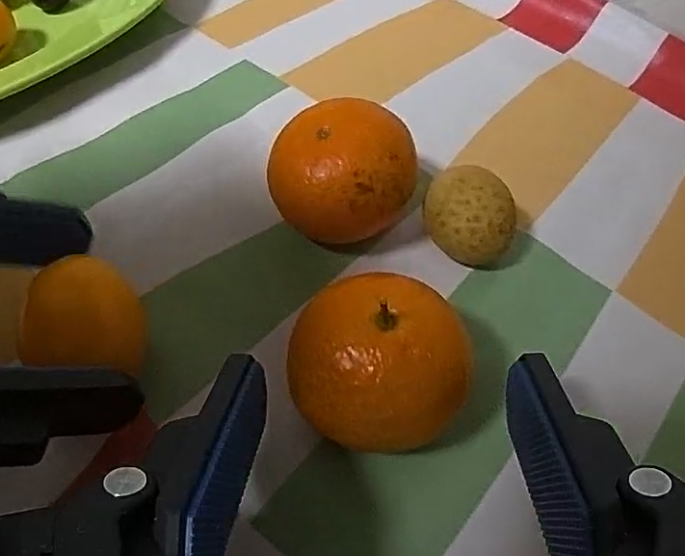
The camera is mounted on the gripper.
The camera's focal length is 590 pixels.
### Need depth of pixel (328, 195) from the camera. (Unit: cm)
14.9 cm

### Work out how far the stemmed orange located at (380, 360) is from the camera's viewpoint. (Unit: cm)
11.4 cm

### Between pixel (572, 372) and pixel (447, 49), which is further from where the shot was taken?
pixel (447, 49)

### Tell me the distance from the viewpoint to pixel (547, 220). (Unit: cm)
18.0 cm

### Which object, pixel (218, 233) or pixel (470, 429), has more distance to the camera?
pixel (218, 233)

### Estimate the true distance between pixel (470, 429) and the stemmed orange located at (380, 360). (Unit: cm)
3.9 cm

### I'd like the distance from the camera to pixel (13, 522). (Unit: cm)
7.4 cm

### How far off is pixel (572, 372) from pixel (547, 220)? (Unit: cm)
5.4 cm

